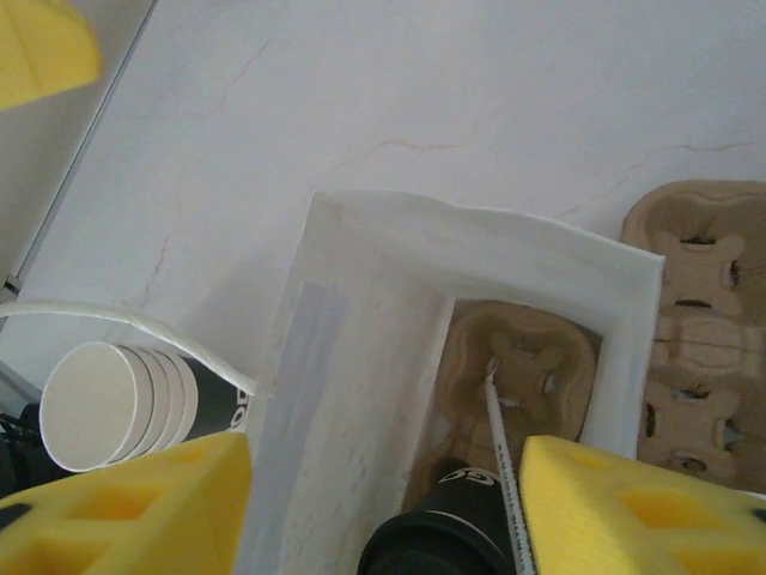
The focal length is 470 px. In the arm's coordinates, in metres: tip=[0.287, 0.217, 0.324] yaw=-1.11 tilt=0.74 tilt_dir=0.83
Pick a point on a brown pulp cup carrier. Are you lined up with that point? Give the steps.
Brown pulp cup carrier: at (706, 382)
Spot straight below the gripper: (499, 409)
Error right in the image ≈ 0.133 m
Error up in the image ≈ 0.020 m
Image right, in the arm's axes = (cos(yaw), sin(yaw)) = (cos(-1.11), sin(-1.11)) = (0.445, -0.896)
Image up, in the arm's axes = (-sin(yaw), cos(yaw)) = (0.896, 0.445)
Move = error right × image right + error up × image up = 0.133 × (0.445, -0.896) + 0.020 × (0.896, 0.445) = (0.077, -0.110) m
Target = tip + move = (0.287, 0.217) + (0.077, -0.110) = (0.364, 0.107) m
Length of the move = √(0.077² + (-0.110)²) = 0.134 m
Lined up (within 0.02 m)? 0.134 ≥ 0.02, so no
